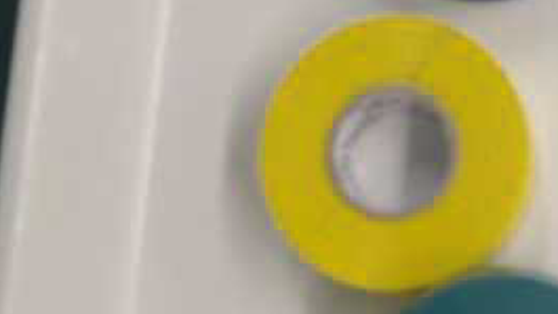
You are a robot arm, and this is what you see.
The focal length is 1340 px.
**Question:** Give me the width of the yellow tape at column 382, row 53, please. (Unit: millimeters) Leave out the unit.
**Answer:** 73

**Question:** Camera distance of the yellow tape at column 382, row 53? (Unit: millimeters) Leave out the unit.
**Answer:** 365

